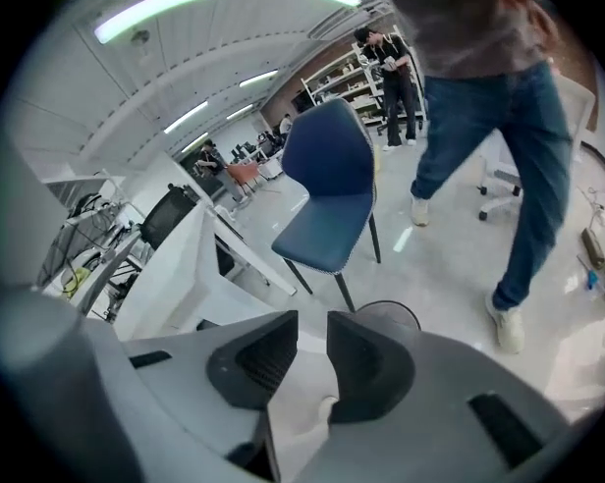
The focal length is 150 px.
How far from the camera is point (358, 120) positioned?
0.382 meters

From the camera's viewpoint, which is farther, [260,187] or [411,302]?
[260,187]

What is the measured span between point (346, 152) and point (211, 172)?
341.6 cm

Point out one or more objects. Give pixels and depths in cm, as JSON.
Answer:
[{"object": "bin", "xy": [387, 310], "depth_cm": 43.5}]

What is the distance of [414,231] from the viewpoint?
0.820 metres

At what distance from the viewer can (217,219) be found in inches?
22.33

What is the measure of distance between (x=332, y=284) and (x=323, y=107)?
905mm

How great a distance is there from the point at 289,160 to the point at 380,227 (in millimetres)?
758

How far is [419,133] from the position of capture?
5.134 feet

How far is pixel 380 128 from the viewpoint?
2325 mm

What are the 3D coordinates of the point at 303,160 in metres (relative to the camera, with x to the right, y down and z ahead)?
(0.004, -0.371, 0.631)

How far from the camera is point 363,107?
2784mm

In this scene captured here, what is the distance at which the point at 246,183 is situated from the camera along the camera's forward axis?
339.0 cm

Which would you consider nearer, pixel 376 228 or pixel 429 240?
pixel 429 240

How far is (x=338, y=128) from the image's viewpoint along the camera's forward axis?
1.479 feet

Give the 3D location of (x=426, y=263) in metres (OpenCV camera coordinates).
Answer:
(0.678, 0.124, 0.661)

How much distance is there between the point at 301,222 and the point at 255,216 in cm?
188.5

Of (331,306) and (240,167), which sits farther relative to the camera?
(240,167)
